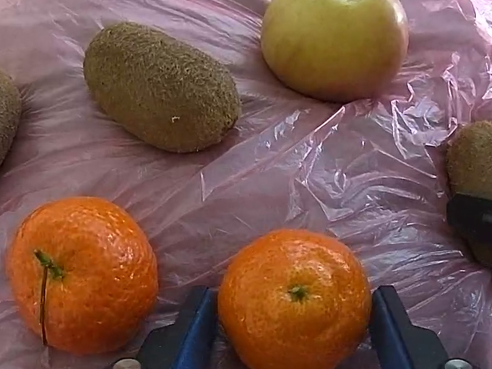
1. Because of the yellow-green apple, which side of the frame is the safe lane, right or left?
left
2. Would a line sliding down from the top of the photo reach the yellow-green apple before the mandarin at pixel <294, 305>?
yes
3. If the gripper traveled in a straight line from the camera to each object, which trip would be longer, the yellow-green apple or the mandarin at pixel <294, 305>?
the yellow-green apple
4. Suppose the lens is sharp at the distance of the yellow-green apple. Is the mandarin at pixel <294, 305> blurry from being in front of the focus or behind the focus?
in front of the focus
